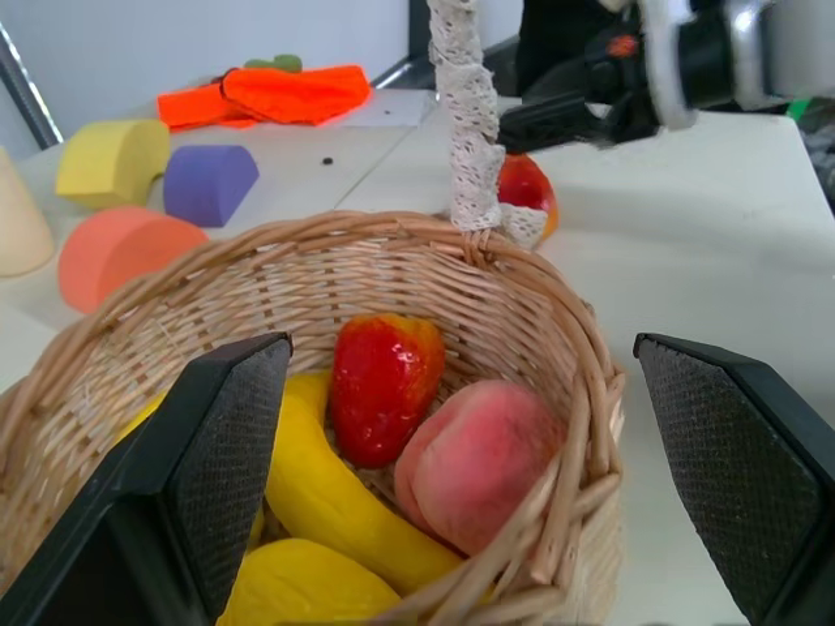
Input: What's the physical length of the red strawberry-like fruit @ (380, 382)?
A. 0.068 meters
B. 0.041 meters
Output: A
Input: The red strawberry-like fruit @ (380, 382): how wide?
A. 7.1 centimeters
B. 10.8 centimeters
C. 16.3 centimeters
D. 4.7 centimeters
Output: D
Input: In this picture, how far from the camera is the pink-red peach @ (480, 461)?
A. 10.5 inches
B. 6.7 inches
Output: B
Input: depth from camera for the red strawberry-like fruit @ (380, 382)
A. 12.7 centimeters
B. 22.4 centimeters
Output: B
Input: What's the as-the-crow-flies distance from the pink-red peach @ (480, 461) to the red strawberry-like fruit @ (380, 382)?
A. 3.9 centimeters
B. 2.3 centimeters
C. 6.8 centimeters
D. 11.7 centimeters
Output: C
